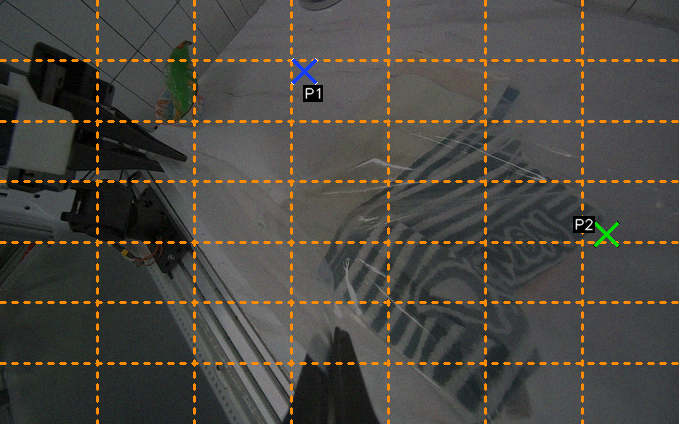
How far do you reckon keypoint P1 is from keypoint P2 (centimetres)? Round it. about 54 cm
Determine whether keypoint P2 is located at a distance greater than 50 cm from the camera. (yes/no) no
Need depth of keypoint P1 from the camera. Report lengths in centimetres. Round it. about 51 cm
